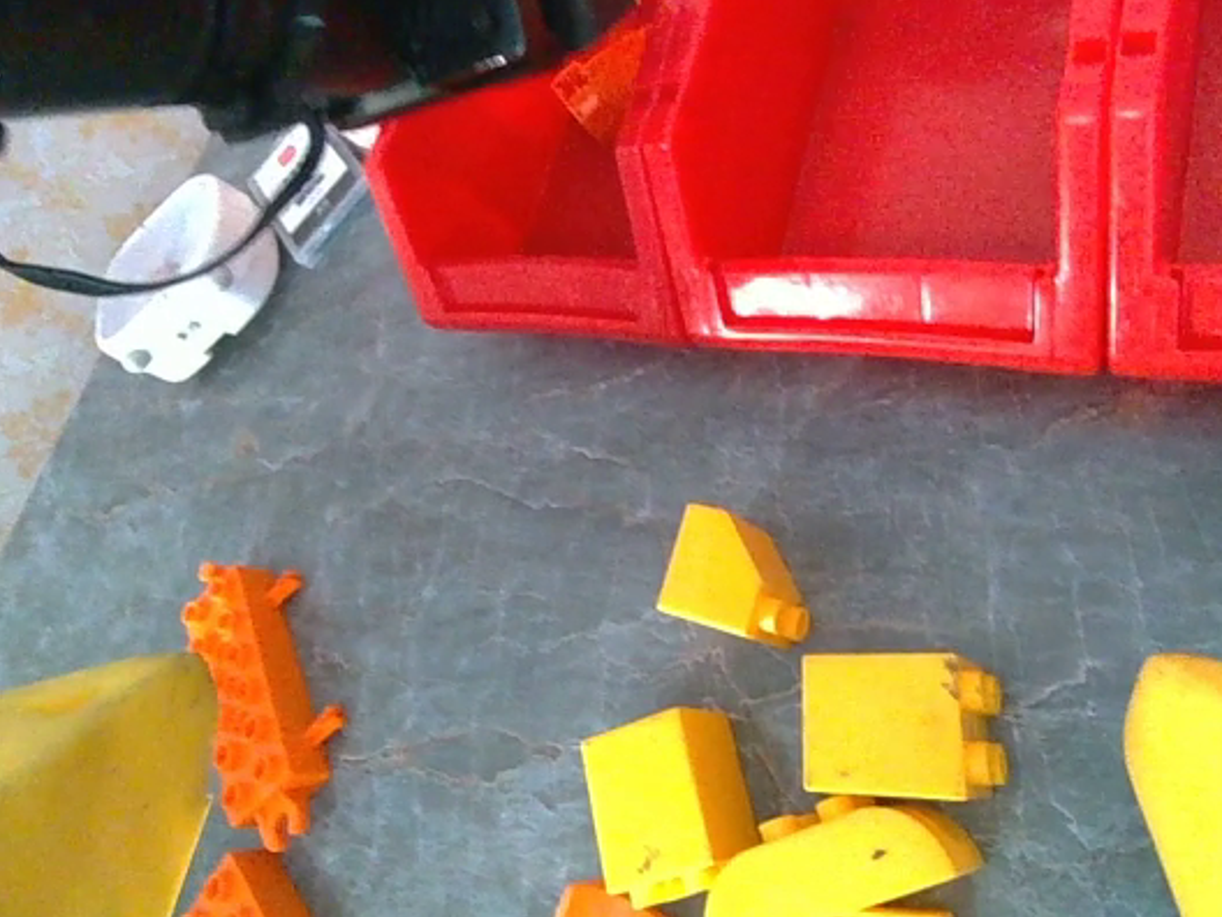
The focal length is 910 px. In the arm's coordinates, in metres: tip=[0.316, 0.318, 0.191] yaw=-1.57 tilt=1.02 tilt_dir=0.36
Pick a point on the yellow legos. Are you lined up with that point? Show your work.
Yellow legos: pixel (894, 721)
Spot straight below the gripper: (990, 763)
Gap right in the image ≈ -0.020 m
Gap up in the image ≈ 0.009 m
Image right, in the arm's axes = (cos(yaw), sin(yaw)) = (cos(-1.57), sin(-1.57)) = (0.001, -1.000)
Image up, in the arm's axes = (-sin(yaw), cos(yaw)) = (1.000, 0.001)
Move = gap right × image right + gap up × image up = -0.020 × (0.001, -1.000) + 0.009 × (1.000, 0.001) = (0.009, 0.020) m
Goal = tip + move = (0.316, 0.318) + (0.009, 0.020) = (0.325, 0.338) m
Length of the move = √(0.009² + 0.020²) = 0.022 m
Lined up (within 0.02 m)? 0.022 ≥ 0.02, so no
